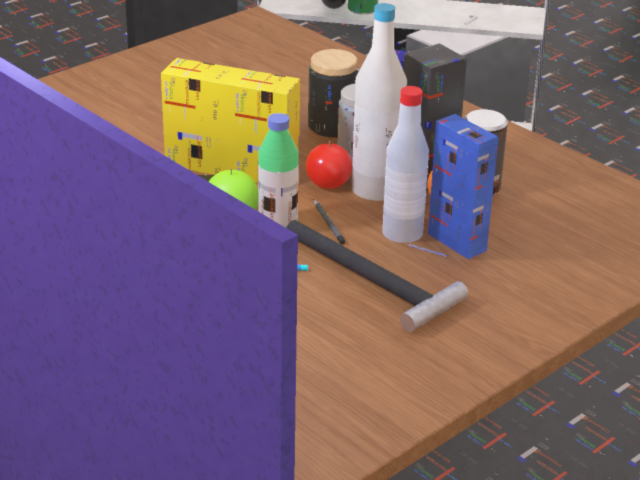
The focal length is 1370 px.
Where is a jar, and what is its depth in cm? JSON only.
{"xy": [328, 88], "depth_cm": 221.9}
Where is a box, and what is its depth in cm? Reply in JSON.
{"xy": [462, 185], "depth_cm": 192.3}
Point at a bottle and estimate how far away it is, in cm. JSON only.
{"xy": [406, 172], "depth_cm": 193.9}
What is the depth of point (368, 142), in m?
2.053
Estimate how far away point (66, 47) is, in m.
4.678
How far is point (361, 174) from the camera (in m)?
2.089
